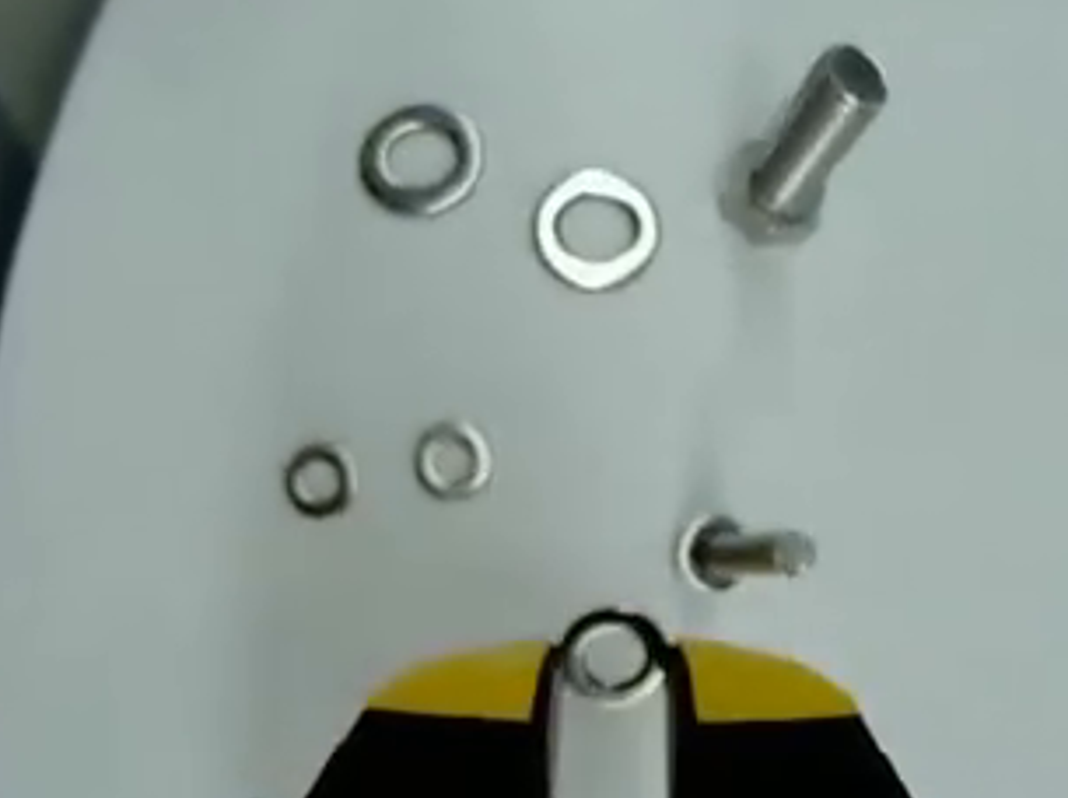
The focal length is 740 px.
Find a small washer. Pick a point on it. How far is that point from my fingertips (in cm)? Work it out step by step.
Where the fingertips would meet: pixel (611, 658), depth ~ 12.5 cm
Small washer: pixel (418, 120), depth ~ 21.5 cm
Forward = object depth - fingertip depth = 21.5 - 12.5 = 9.0 cm
Right of the fingertips ~ -5.6 cm
Down from the fingertips ~ -12.2 cm
Distance = sqrt(forward**2 + right**2 + down**2) = sqrt(9.0**2 + (-5.6)**2 + (-12.2)**2) = 16.2 cm
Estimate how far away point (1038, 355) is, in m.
0.22
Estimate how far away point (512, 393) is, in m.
0.19
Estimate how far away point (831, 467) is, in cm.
19.7
